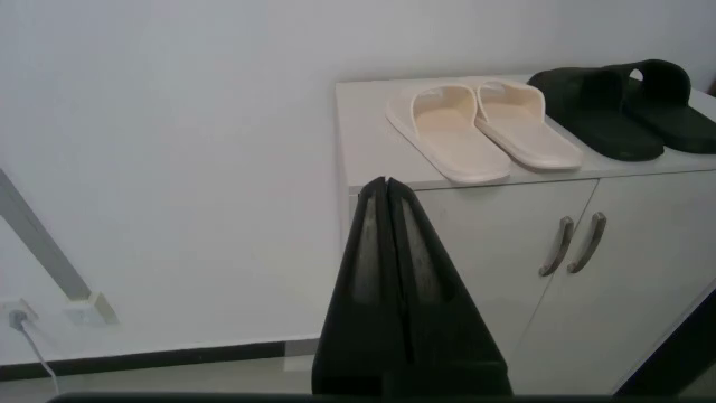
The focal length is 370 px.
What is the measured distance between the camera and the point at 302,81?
19.95 inches

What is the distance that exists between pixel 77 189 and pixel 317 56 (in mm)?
422

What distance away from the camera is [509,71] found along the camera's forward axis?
53.9 cm

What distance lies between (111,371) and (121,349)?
0.275 feet

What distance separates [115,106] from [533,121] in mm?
526

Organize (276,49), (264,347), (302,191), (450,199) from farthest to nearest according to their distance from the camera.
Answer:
(264,347) > (302,191) > (276,49) > (450,199)

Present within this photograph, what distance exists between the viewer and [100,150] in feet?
1.730

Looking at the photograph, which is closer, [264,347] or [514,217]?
[514,217]

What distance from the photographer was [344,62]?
0.499 meters

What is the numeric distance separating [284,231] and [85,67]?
36.5cm

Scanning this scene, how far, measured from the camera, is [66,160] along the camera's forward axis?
0.530 metres

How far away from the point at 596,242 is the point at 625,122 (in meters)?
0.128

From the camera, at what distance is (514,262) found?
15.51 inches

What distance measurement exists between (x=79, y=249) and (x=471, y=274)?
643 mm

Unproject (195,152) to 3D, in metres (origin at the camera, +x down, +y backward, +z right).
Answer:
(-0.082, -0.547, -0.242)

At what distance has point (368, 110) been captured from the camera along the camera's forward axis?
1.382 feet

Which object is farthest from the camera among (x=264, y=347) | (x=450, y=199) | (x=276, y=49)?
(x=264, y=347)

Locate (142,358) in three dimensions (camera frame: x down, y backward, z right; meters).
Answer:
(0.341, -0.816, -0.482)

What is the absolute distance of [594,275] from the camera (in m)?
0.428

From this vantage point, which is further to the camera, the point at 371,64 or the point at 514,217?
the point at 371,64

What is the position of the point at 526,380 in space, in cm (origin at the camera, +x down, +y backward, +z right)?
(27.9, -58.6, 27.4)

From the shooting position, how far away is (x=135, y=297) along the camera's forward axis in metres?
0.709
